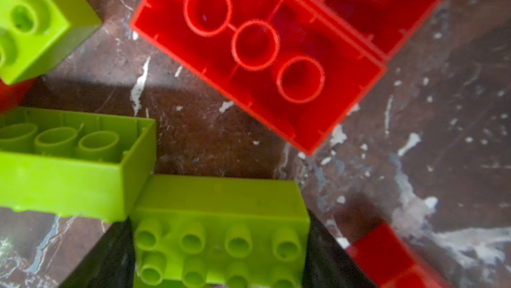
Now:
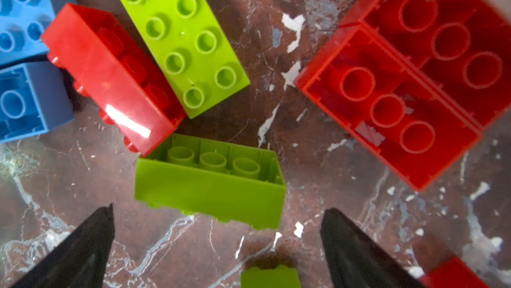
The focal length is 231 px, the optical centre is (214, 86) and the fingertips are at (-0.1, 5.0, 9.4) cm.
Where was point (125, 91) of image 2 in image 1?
out of view
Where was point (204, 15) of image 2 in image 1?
out of view
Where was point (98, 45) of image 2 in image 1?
out of view
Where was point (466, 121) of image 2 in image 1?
[362, 49]
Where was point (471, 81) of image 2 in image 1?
out of view
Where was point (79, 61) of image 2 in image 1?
out of view
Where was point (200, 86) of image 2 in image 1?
out of view
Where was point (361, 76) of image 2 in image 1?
out of view
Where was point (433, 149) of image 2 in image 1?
[323, 94]
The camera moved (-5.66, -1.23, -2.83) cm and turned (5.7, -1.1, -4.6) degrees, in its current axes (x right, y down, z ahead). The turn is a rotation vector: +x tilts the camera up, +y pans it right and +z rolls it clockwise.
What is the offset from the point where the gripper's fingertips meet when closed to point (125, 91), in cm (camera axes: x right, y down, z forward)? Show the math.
In image 1: out of view, so can't triangulate
Depth ≈ 9.4 cm
Right of the camera = (x - centre x) × depth / focal length = (125 - 214) × 9.4 / 231 = -3.6 cm
Down from the camera = (y - centre y) × depth / focal length = (91 - 86) × 9.4 / 231 = 0.2 cm
From the fingertips = (right, down, depth) - fingertips = (-3.6, 0.2, 9.4) - (-0.1, 5.0, 9.4) = (-3.5, -4.8, 0.0) cm
Is that point where the fingertips would close? no
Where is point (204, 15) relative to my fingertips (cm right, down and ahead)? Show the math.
In image 1: out of view, so can't triangulate
Depth ≈ 9.8 cm
Right of the camera ≈ -0.4 cm
Down from the camera ≈ -2.8 cm
From the fingertips = (right, down, depth) - fingertips = (-0.4, -2.8, 9.8) - (-0.1, 5.0, 9.4) = (-0.3, -7.8, 0.4) cm
Is that point where the fingertips would close? no
